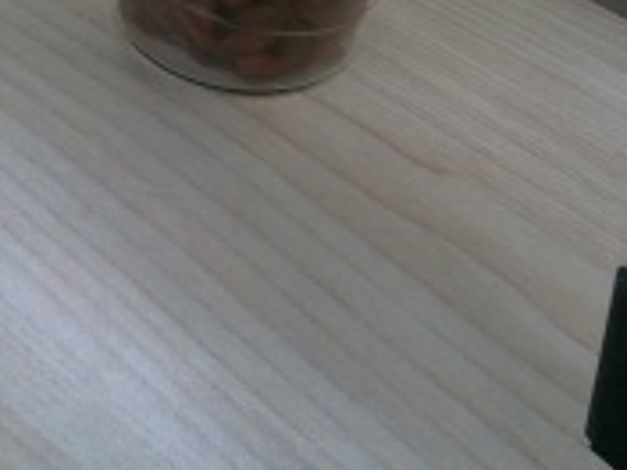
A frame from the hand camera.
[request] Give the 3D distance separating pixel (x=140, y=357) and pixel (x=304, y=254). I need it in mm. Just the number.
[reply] 40
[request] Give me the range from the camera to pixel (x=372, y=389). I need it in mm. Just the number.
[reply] 146
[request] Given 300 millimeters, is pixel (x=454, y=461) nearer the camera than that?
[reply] yep
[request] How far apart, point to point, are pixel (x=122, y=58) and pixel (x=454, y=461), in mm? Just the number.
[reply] 112
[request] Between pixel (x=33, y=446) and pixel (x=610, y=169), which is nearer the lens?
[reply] pixel (x=33, y=446)
